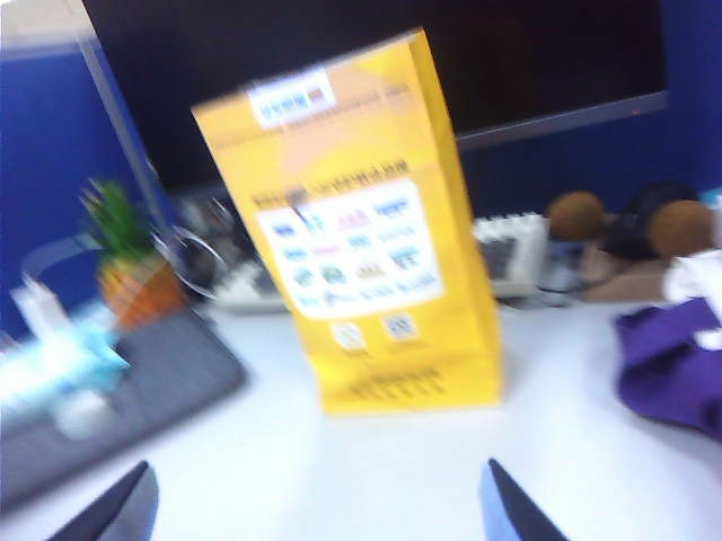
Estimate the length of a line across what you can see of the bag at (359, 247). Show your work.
Real size ~ 15.3 cm
Endpoints: (273, 276), (470, 211)
Size in the image = sqrt((470 - 273)**2 + (276 - 211)**2) = 207 px
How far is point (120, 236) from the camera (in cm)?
71.5
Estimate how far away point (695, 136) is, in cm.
58.0
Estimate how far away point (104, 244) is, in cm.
72.7
